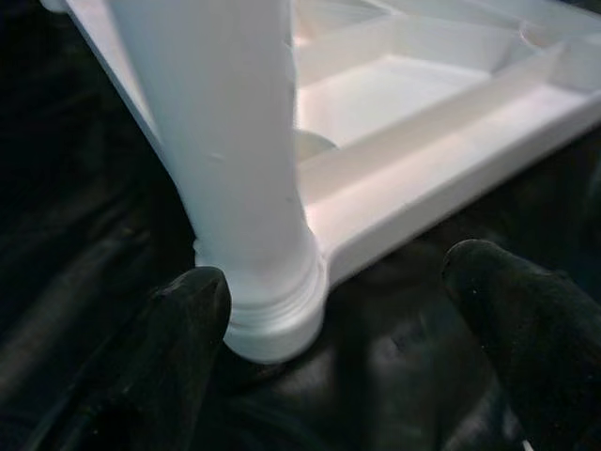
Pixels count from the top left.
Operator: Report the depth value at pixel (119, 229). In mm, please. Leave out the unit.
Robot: 186
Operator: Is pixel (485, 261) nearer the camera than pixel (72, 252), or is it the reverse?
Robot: pixel (485, 261)
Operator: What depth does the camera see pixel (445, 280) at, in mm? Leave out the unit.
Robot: 101
